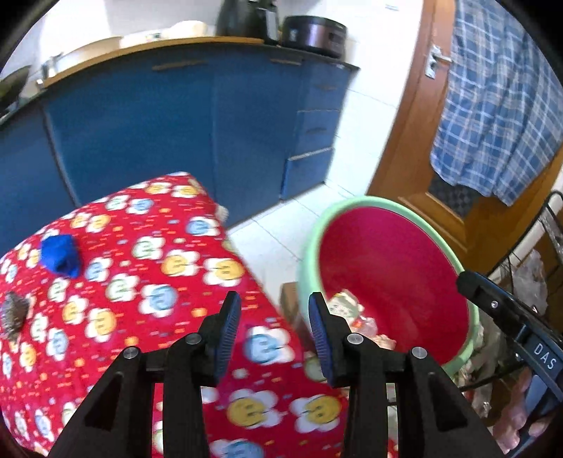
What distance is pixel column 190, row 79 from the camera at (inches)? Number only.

16.9

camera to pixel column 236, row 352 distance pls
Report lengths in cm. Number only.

16.5

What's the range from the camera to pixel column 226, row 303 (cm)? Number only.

10.5

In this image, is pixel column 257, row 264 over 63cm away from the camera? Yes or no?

Yes.

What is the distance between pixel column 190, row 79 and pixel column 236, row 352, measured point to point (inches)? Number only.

24.4

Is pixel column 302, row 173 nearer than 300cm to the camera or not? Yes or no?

Yes.

